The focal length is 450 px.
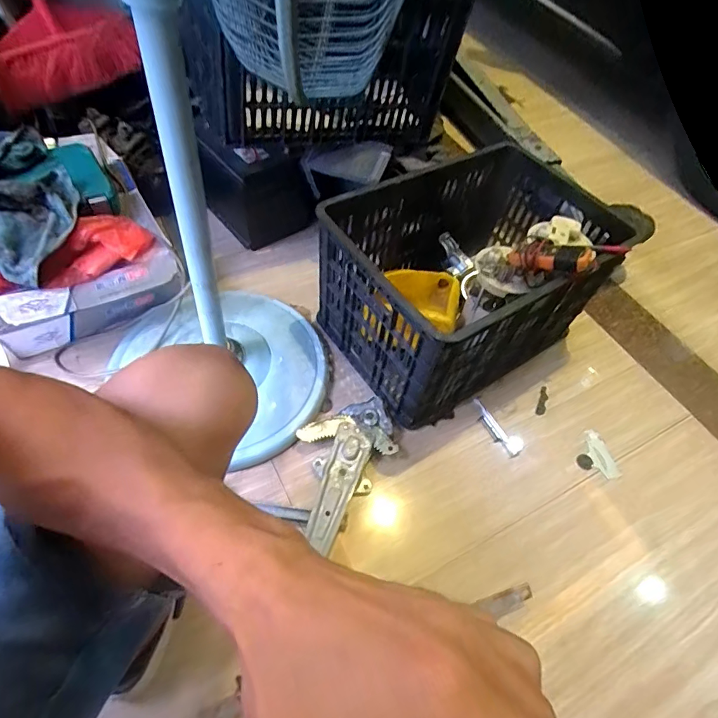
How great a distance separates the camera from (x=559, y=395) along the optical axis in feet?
2.951

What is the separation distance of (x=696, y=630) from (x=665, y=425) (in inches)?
14.11

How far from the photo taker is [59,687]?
12.53 inches

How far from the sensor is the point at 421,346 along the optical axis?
654 mm

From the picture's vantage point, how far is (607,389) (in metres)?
0.917

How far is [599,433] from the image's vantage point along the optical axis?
2.788 ft

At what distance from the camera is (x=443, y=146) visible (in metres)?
1.045

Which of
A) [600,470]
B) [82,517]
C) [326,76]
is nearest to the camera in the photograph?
[82,517]

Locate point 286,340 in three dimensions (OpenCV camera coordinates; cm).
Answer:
(-13.9, -3.6, 86.9)

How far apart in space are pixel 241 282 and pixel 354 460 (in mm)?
478

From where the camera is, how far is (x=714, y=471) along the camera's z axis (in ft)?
2.734

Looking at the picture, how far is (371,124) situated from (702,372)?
0.872m

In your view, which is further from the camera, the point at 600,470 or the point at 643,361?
the point at 643,361

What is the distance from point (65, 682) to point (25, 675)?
1.17 inches

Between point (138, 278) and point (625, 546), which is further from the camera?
point (138, 278)

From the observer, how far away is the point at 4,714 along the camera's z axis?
299mm

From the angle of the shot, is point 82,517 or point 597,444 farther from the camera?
point 597,444

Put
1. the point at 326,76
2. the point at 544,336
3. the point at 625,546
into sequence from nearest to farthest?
the point at 326,76 < the point at 625,546 < the point at 544,336

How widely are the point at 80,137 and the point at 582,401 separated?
1.133m

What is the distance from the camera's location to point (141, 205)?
882 mm

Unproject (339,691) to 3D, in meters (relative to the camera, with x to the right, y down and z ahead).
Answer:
(-0.007, 0.114, 0.155)

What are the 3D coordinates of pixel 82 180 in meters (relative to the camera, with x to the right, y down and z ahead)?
(-0.486, -0.314, 0.798)

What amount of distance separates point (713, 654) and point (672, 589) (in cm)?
8.9
